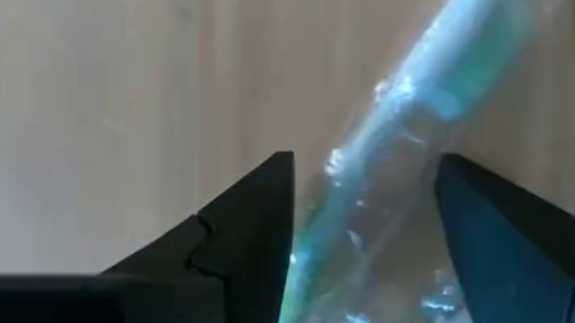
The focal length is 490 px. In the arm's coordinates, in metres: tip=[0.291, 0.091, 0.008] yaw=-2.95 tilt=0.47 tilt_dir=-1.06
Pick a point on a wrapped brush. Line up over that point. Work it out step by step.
Wrapped brush: pixel (419, 131)
Where the gripper would land: (368, 183)
Offset right in the image ≈ 0.012 m
Offset up in the image ≈ 0.012 m
Image right, in the arm's axes = (cos(yaw), sin(yaw)) = (cos(-2.95), sin(-2.95)) = (-0.982, -0.190)
Image up, in the arm's axes = (-sin(yaw), cos(yaw)) = (0.190, -0.982)
Move = offset right × image right + offset up × image up = 0.012 × (-0.982, -0.190) + 0.012 × (0.190, -0.982) = (-0.010, -0.014) m
Goal = tip + move = (0.291, 0.091) + (-0.010, -0.014) = (0.281, 0.077) m
Distance to move = √((-0.010)² + (-0.014)²) = 0.017 m
Lined up before the move (within 0.02 m)? 0.017 < 0.02, so yes
